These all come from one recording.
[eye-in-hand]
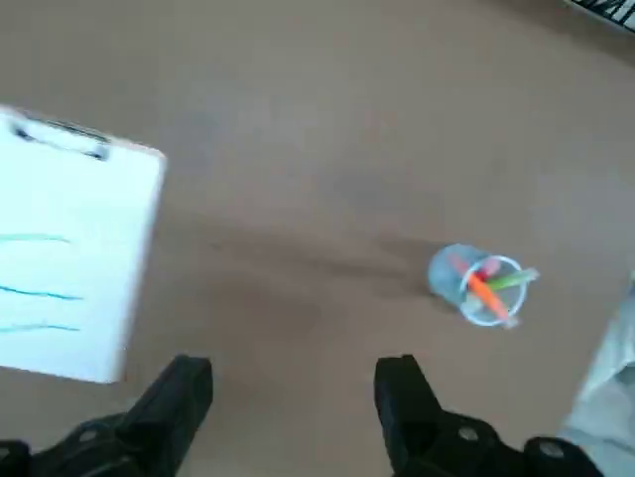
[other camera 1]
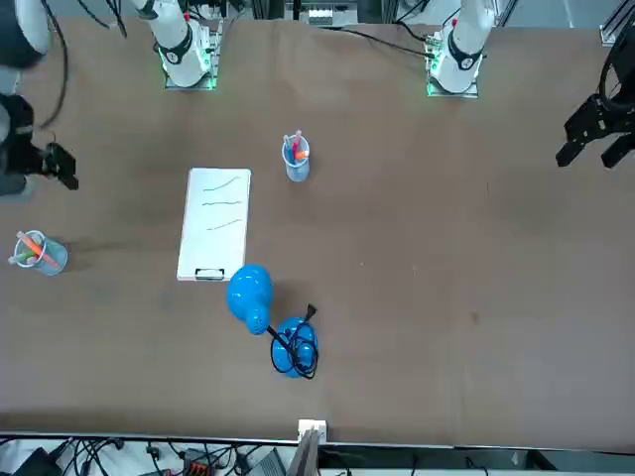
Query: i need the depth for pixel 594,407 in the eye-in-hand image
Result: The depth is 80.4 centimetres.
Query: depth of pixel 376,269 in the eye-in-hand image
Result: 53.8 centimetres or so.
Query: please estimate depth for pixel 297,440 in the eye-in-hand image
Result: The camera is 57.1 centimetres from pixel 297,440 in the eye-in-hand image.
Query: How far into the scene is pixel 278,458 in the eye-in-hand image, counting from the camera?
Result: I'd say 57.2 centimetres.
